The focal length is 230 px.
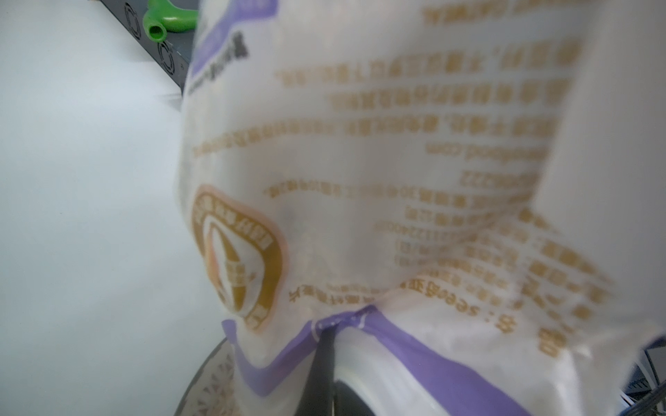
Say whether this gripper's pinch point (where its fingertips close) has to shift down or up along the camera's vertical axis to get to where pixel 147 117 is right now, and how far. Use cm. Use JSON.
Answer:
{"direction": "up", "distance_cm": 14.2}

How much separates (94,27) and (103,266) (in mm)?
338

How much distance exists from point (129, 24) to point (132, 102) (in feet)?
0.48

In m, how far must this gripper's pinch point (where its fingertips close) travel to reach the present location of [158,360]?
0.13

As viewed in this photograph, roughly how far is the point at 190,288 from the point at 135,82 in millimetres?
255

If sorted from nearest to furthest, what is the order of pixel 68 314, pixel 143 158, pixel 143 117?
pixel 68 314 < pixel 143 158 < pixel 143 117

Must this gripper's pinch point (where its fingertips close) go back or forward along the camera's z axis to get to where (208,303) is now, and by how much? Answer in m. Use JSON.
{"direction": "forward", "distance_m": 0.080}

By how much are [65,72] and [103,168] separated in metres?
0.14

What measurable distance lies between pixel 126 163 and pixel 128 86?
0.12m

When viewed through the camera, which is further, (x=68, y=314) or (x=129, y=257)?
(x=129, y=257)

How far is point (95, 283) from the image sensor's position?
15.9 centimetres

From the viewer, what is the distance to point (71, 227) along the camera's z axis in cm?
17.2

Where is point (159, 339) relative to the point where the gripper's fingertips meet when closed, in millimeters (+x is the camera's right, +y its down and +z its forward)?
(-115, 32, 59)

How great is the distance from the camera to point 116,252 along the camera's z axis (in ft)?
0.57

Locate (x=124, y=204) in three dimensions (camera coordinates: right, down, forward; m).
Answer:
(-0.174, -0.002, 0.194)

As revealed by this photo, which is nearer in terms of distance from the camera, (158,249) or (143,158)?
(158,249)

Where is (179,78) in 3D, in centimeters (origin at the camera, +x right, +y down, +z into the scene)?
(-18.9, -14.8, 28.8)

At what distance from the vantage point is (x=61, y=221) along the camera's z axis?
0.17 m

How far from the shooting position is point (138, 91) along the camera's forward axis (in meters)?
0.27

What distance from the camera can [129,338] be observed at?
0.490ft

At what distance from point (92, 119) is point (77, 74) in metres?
0.07

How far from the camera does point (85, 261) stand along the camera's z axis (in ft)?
0.54

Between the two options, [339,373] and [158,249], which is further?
[158,249]

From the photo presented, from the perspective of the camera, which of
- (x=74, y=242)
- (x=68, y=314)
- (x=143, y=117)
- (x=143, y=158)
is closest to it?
(x=68, y=314)

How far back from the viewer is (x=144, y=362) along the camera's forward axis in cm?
14.5

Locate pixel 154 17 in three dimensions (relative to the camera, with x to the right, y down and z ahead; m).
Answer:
(-0.198, -0.199, 0.260)

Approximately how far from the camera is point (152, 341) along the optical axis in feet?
0.50
